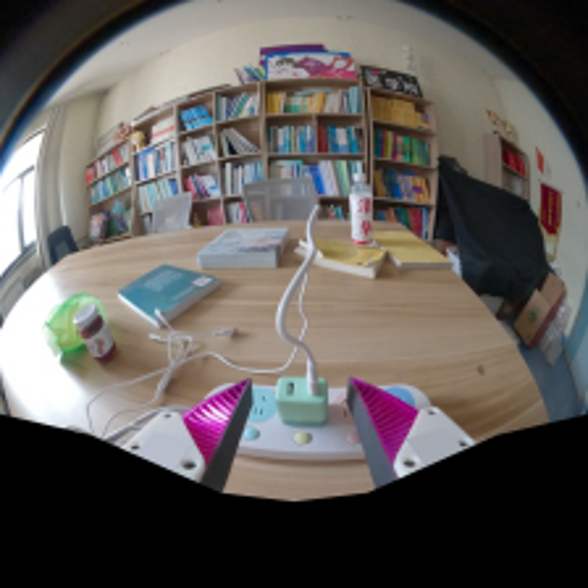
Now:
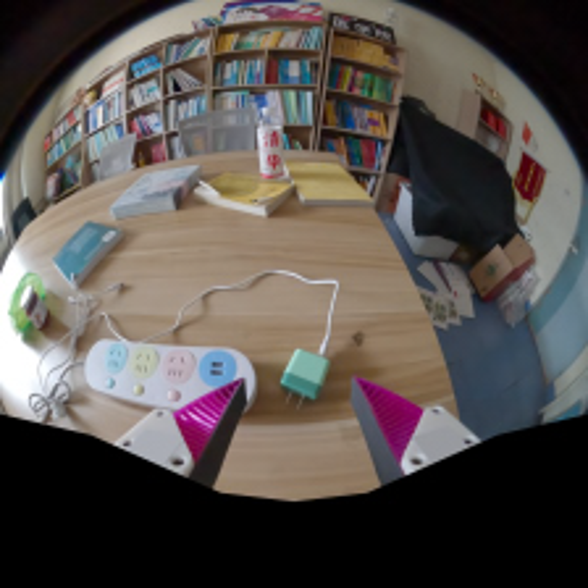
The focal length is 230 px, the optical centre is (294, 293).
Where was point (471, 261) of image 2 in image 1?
[514, 313]
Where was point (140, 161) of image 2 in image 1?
[196, 223]
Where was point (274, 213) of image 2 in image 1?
[378, 275]
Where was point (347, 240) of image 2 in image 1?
[446, 296]
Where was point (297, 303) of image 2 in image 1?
[430, 348]
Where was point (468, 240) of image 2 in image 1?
[511, 292]
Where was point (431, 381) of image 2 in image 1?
[528, 392]
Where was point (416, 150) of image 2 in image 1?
[458, 213]
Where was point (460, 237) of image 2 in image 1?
[505, 291]
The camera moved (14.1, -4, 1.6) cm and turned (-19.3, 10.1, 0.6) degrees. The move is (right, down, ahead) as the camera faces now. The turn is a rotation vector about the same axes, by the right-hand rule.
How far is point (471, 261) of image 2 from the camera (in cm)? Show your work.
Same point in image 1: (514, 313)
Lens distortion: too large to triangulate
Estimated depth ~ 156.0 cm
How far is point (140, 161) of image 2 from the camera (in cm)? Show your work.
Same point in image 1: (196, 223)
Lens distortion: too large to triangulate
Estimated depth ~ 140.1 cm
